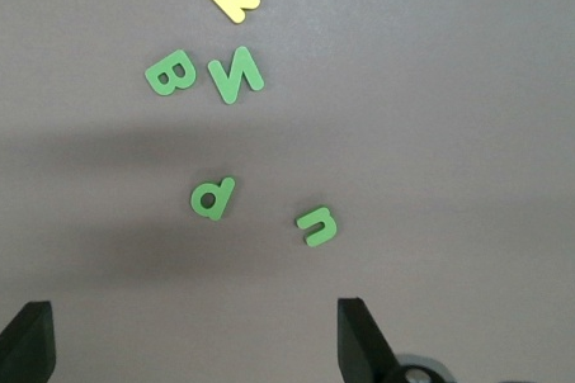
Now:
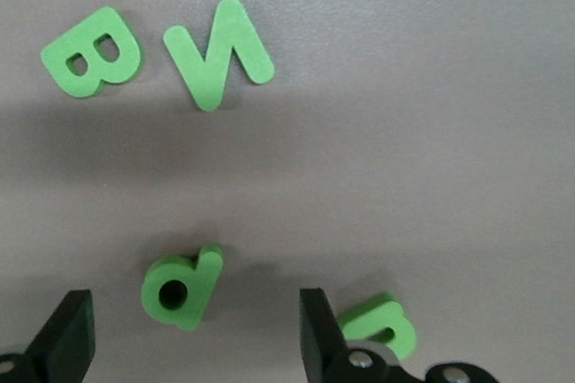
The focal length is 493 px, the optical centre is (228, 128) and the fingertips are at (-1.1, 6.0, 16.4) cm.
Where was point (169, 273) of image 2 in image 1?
[206, 188]
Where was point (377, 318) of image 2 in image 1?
[315, 216]
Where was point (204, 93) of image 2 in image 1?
[228, 94]
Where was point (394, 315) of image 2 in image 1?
[325, 215]
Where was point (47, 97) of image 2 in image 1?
[146, 95]
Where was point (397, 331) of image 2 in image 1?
[326, 224]
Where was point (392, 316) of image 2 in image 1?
[324, 215]
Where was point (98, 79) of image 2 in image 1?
[174, 86]
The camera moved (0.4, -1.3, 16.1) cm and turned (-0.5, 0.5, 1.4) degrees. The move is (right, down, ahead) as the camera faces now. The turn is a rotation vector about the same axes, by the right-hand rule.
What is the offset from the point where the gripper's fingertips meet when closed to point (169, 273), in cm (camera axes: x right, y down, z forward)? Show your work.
Same point in image 1: (206, 188)
Lens distortion: small
Without the rotation = (206, 188) rotated by (0.5, -0.5, -1.4) degrees = (203, 184)
Shift in y = 184 - 273 = -89 px
Pixels from centre = 184 - 128 = 56 px
Depth = (focal length * move down - pixels from centre * move ahead) / shift = (493 * (-1.3) - 56 * 16.1) / (-89) = (-640.9 - 901.6) / (-89) = -1542.5 / (-89) = 17.3 cm
Right of the camera = (x - centre x) * depth / focal length = (169 - 228) * 17.3 / 493 = -2.1 cm
Down from the camera = (y - centre y) * depth / focal length = (273 - 128) * 17.3 / 493 = 5.1 cm
Offset = (right, down, depth) - fingertips = (-2.1, 5.1, 17.3) - (-1.1, 6.0, 16.4) = (-1.0, -0.9, 0.9) cm
If I closed now, would that point be between the fingertips? maybe
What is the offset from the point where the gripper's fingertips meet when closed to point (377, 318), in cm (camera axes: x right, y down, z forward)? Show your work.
Same point in image 1: (315, 216)
Lens distortion: small
Without the rotation = (315, 216) rotated by (0.5, -0.5, -1.4) degrees = (313, 209)
Shift in y = 209 - 318 = -109 px
Pixels from centre = 209 - 128 = 81 px
Depth = (focal length * move down - pixels from centre * move ahead) / shift = (493 * (-1.3) - 81 * 16.1) / (-109) = (-640.9 - 1304.1) / (-109) = -1945 / (-109) = 17.8 cm
Right of the camera = (x - centre x) * depth / focal length = (377 - 228) * 17.8 / 493 = 5.4 cm
Down from the camera = (y - centre y) * depth / focal length = (318 - 128) * 17.8 / 493 = 6.9 cm
Offset = (right, down, depth) - fingertips = (5.4, 6.9, 17.8) - (-1.1, 6.0, 16.4) = (6.5, 0.9, 1.4) cm
If I closed now, would that point be between the fingertips? no
